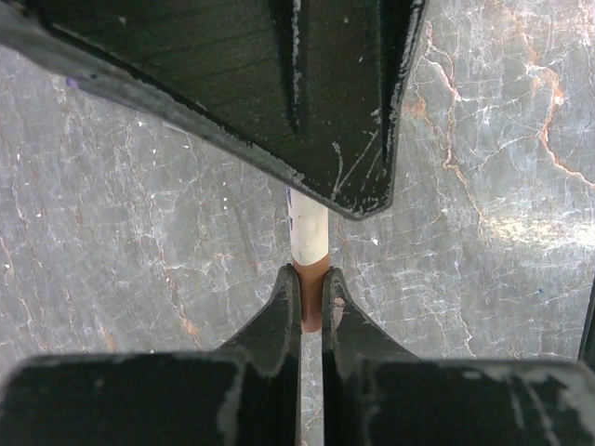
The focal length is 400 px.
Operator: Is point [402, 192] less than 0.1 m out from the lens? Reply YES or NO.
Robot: NO
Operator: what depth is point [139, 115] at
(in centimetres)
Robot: roughly 36 cm
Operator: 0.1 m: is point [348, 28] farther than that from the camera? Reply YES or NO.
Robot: NO
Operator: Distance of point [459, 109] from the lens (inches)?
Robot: roughly 11 in
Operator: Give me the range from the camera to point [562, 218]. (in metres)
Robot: roughly 0.28 m
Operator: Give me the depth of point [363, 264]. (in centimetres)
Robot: roughly 33 cm
